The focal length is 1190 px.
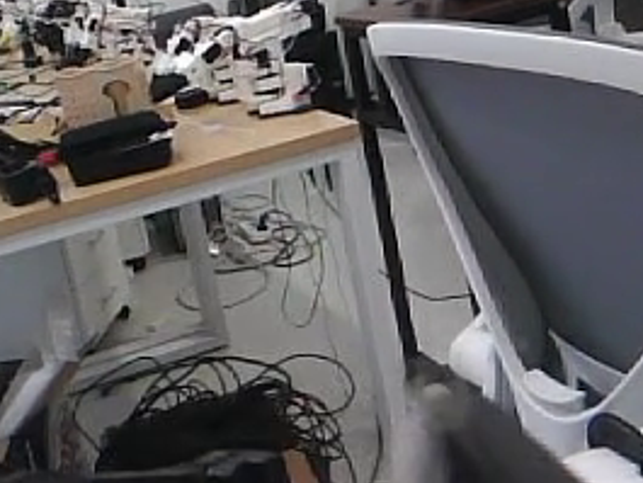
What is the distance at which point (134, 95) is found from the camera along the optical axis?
208.4cm

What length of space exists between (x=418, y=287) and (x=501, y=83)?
192.8 centimetres

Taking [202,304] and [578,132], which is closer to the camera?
[578,132]

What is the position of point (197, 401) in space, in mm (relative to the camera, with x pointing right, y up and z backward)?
(-246, -316, -2365)

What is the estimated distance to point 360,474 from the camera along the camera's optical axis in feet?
7.794

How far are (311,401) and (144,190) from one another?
2.234 feet

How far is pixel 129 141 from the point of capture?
1.958m

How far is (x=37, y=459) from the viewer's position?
6.768 feet

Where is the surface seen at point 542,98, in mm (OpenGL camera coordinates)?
(194, 128, -1073)

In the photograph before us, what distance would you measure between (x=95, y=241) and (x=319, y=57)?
144.5cm

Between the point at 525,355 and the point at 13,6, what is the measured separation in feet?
11.781

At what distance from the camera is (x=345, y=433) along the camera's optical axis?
8.262 feet

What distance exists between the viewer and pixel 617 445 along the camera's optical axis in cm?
81.5

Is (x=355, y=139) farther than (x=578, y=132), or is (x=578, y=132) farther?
(x=355, y=139)

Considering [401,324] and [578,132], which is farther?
[401,324]

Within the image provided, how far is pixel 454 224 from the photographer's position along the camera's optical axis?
1.321 meters

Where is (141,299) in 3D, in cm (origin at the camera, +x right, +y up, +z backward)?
(-56.1, -18.4, -369.7)

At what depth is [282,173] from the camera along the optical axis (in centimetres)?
197.2

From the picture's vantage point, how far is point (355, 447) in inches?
96.92

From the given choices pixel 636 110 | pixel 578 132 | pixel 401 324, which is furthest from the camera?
pixel 401 324

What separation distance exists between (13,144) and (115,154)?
30.9cm

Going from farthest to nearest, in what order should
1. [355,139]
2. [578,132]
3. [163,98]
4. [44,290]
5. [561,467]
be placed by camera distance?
[44,290], [163,98], [355,139], [578,132], [561,467]

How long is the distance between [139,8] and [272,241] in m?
0.885
